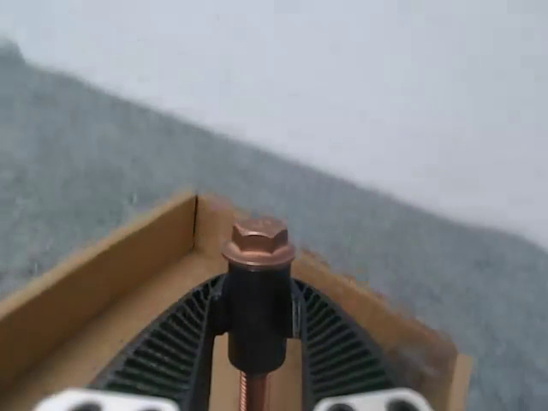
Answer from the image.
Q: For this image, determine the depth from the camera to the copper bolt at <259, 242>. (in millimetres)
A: 107 mm
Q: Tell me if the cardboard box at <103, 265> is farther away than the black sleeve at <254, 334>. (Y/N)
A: Y
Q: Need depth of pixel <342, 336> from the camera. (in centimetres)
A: 9.3 cm
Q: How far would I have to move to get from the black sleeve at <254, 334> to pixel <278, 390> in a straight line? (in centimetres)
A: 7.5 cm
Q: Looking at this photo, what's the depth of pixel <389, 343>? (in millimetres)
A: 179 mm
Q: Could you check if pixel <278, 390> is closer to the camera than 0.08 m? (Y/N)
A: N
